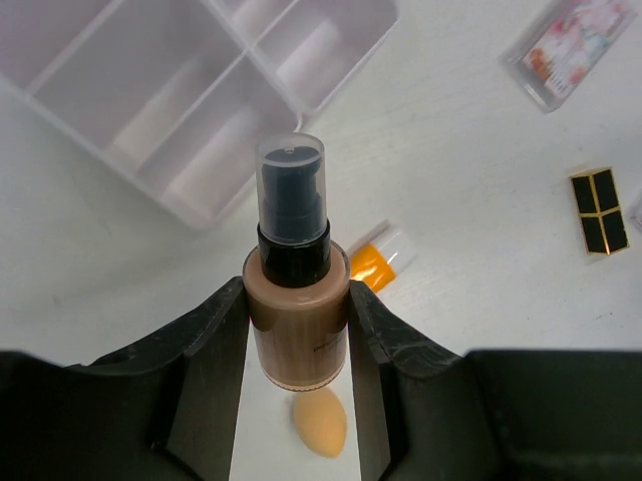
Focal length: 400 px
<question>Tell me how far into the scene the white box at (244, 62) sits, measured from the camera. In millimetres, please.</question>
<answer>Approximately 216 millimetres.</answer>
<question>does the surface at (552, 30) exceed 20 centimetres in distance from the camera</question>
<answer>Yes.</answer>
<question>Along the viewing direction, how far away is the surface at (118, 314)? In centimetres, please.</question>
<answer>Approximately 29.5 centimetres.</answer>
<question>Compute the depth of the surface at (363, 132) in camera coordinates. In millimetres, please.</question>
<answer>Approximately 321 millimetres.</answer>
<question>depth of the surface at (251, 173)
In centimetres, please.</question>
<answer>Approximately 30.3 centimetres.</answer>
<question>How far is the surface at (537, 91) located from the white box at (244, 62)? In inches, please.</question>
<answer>Approximately 10.7 inches.</answer>
